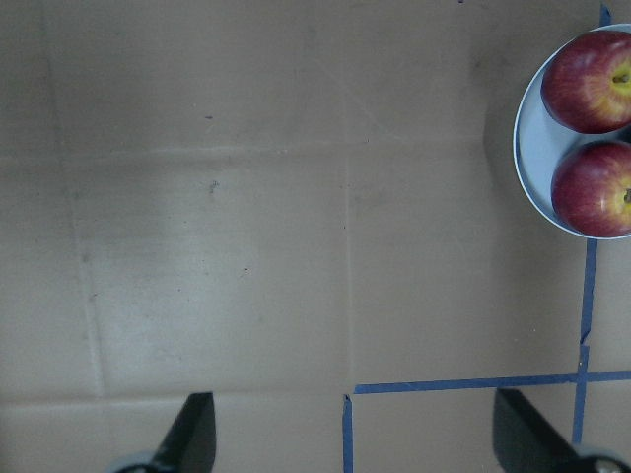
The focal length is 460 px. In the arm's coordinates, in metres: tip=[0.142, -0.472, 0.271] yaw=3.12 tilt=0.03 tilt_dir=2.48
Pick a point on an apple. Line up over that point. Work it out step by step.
Apple: at (586, 84)
Where the gripper would land: (326, 265)
Offset right in the picture ≈ 0.191 m
Offset up in the picture ≈ 0.144 m
Picture right, in the arm's axes = (cos(yaw), sin(yaw)) = (cos(3.12), sin(3.12)) = (-1.000, 0.022)
Picture up, in the arm's axes = (-sin(yaw), cos(yaw)) = (-0.022, -1.000)
Move = offset right × picture right + offset up × picture up = 0.191 × (-1.000, 0.022) + 0.144 × (-0.022, -1.000) = (-0.194, -0.140) m
Goal = tip + move = (0.142, -0.472) + (-0.194, -0.140) = (-0.052, -0.612) m
Length of the move = √((-0.194)² + (-0.140)²) = 0.239 m
Lined up already (within 0.02 m)? 0.239 ≥ 0.02, so no
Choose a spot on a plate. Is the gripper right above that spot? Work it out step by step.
Plate: at (542, 142)
Where the gripper would land: (326, 265)
Offset right in the picture ≈ 0.193 m
Offset up in the picture ≈ 0.108 m
Picture right, in the arm's axes = (cos(yaw), sin(yaw)) = (cos(3.12), sin(3.12)) = (-1.000, 0.022)
Picture up, in the arm's axes = (-sin(yaw), cos(yaw)) = (-0.022, -1.000)
Move = offset right × picture right + offset up × picture up = 0.193 × (-1.000, 0.022) + 0.108 × (-0.022, -1.000) = (-0.195, -0.104) m
Goal = tip + move = (0.142, -0.472) + (-0.195, -0.104) = (-0.053, -0.576) m
Length of the move = √((-0.195)² + (-0.104)²) = 0.221 m
Lined up (within 0.02 m)? 0.221 ≥ 0.02, so no
